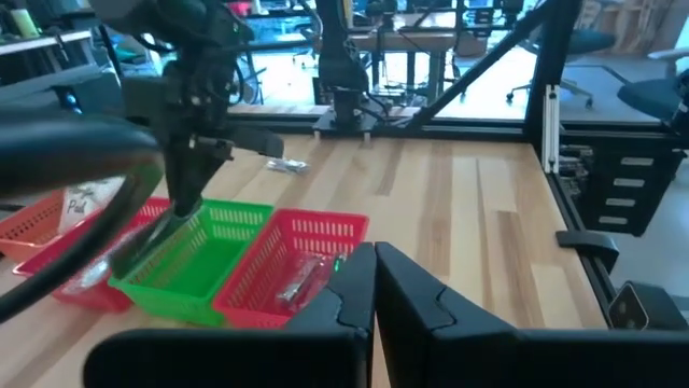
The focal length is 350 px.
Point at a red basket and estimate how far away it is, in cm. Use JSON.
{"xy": [299, 232], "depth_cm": 41.7}
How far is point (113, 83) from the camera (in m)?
3.36
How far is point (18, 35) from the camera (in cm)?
296.0
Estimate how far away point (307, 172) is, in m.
0.61
